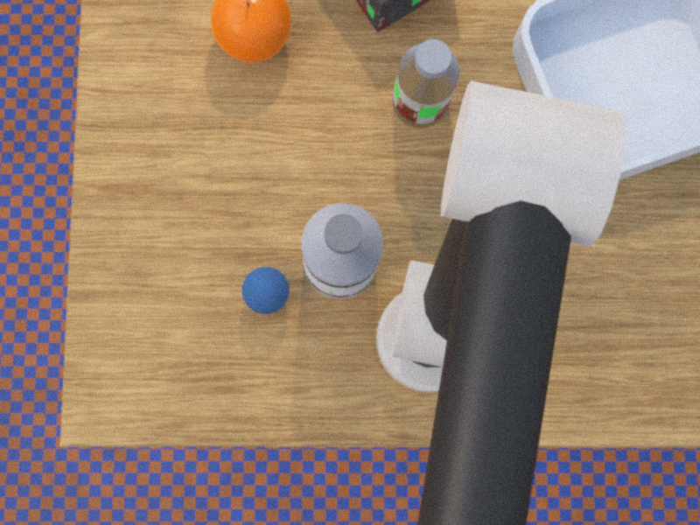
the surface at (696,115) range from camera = 37.6 inches
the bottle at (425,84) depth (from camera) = 33.7 inches
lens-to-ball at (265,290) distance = 34.6 inches
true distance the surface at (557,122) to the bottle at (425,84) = 14.7 inches
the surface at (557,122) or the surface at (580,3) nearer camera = the surface at (557,122)
